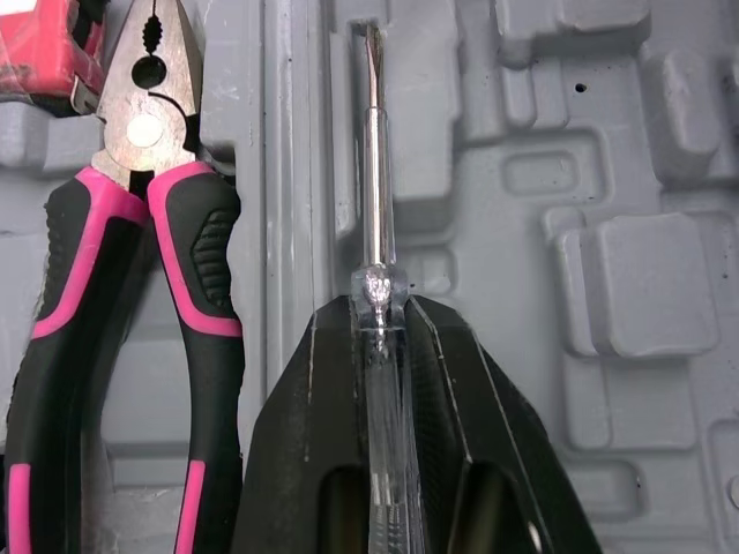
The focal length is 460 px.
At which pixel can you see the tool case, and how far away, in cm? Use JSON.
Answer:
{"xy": [647, 290], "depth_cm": 9.4}

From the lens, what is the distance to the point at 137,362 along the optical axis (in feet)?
0.39

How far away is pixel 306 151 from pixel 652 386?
0.10m

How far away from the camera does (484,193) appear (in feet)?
0.37

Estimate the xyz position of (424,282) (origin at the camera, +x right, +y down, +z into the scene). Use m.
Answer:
(0.013, 0.002, 0.113)

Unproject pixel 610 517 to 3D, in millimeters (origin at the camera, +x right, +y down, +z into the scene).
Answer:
(53, 53, 98)

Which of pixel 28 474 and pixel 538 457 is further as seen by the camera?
pixel 28 474

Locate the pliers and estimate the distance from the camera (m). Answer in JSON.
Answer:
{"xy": [124, 264], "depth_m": 0.119}

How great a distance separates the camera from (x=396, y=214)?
11.0cm

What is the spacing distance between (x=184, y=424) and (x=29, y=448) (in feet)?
0.11

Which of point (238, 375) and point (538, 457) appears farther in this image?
point (238, 375)

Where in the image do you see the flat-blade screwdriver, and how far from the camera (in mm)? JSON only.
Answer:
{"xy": [372, 162], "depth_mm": 107}

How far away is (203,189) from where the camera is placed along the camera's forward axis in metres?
0.11

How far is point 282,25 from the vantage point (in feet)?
0.39

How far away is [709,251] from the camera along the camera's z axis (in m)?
0.10

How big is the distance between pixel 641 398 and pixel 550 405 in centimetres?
2.0

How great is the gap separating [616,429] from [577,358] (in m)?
0.02

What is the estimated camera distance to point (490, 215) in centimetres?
11.2

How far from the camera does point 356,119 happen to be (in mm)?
114
